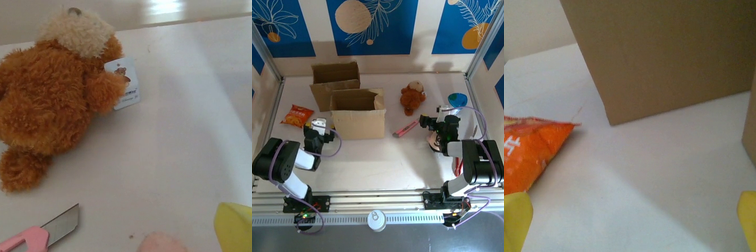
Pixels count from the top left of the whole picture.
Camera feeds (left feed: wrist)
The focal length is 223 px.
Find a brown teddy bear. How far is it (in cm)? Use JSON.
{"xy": [46, 100], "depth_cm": 17.4}
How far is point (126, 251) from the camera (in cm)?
15.7
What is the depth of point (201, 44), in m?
0.32
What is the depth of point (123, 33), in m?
0.38
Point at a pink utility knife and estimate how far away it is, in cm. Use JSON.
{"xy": [28, 242], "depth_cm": 16.8}
